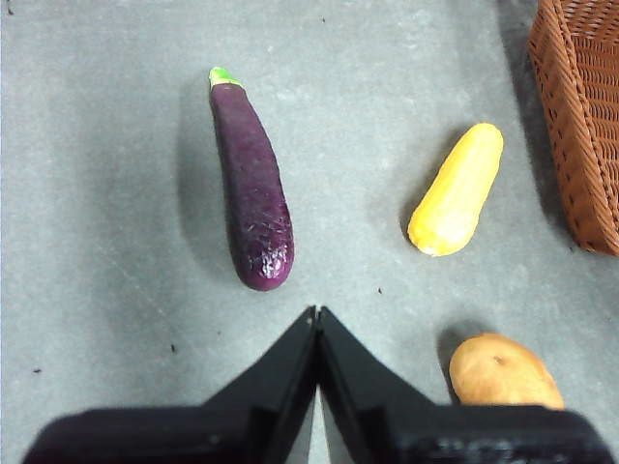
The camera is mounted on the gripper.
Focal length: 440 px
Find the depth of the eggplant.
A: 96.9cm
B: 52.5cm
C: 28.4cm
D: 15.4cm
C
What's the minimum gripper opening that fits around the eggplant?
A: 8.0cm
B: 3.8cm
B
Could you estimate how far the table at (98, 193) is from the camera?
A: 28.9cm
B: 13.3cm
A
